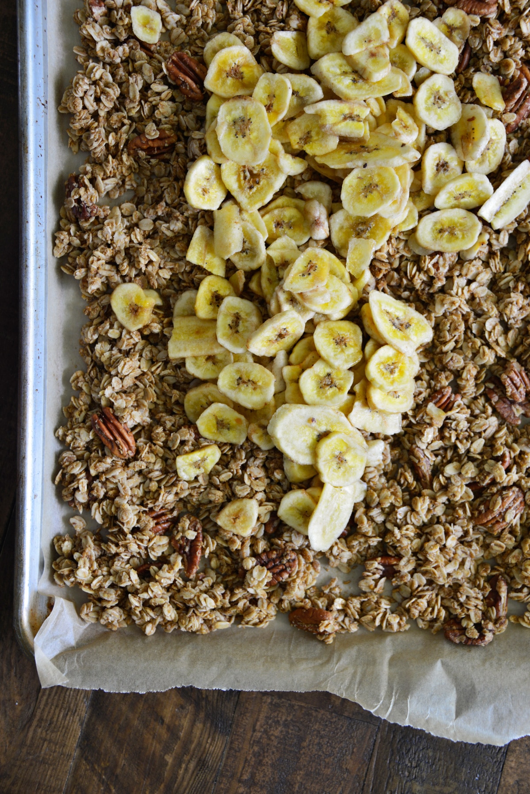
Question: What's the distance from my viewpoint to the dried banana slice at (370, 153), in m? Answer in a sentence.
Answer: The dried banana slice at (370, 153) lies at roughly 0.361 m from the camera.

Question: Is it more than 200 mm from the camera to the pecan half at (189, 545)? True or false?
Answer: true

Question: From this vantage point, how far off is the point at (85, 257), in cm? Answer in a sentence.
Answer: The point at (85, 257) sits 37.3 cm from the camera.

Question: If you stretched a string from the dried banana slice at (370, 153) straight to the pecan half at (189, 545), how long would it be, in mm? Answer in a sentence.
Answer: In the real scene, the dried banana slice at (370, 153) and the pecan half at (189, 545) are separated by 222 mm, point to point.

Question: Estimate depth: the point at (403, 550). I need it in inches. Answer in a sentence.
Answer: Along the camera's viewing axis, the point at (403, 550) is 14.7 in out.

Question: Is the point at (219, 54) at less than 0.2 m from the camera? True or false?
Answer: false

